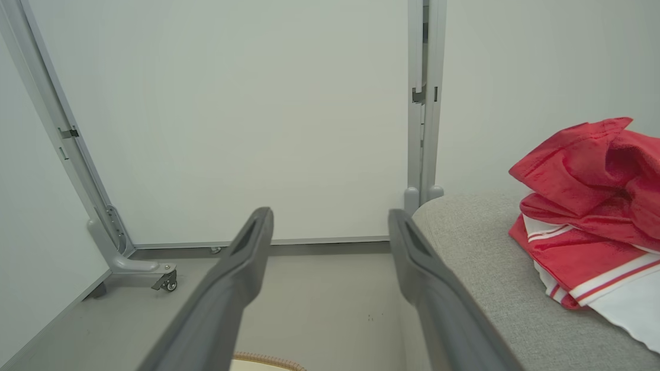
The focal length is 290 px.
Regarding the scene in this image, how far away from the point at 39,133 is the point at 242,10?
0.60 meters

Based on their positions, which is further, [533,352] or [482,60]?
[482,60]

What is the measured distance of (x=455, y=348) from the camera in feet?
0.20

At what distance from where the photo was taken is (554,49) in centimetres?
66.3

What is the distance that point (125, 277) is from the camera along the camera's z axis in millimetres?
911

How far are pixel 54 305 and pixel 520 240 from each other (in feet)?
3.38

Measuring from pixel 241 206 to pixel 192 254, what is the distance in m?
0.32

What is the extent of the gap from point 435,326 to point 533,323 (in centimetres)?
27.5

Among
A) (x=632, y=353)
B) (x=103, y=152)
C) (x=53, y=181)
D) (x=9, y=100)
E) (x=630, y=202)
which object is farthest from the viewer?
(x=103, y=152)

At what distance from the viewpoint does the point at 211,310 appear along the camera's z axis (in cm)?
6.5

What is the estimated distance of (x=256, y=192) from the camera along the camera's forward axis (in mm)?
875

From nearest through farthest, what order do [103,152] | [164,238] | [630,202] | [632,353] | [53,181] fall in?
[632,353] < [630,202] < [53,181] < [103,152] < [164,238]

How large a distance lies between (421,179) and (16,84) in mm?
1048

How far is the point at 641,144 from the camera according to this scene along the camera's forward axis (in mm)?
244

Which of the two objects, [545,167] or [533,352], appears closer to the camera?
[533,352]

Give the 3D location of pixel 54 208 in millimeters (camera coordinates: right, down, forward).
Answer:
(-722, 60, 710)

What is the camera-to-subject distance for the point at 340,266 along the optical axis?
90.2 cm

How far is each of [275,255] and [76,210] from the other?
595 millimetres

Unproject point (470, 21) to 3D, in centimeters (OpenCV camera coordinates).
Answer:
(31.4, -36.9, 65.8)

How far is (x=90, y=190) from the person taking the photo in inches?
34.05

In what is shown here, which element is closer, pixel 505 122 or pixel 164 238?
pixel 505 122

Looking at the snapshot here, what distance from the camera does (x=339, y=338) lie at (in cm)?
66.7

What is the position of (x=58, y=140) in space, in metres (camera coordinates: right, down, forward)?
(-0.726, -0.121, 0.728)
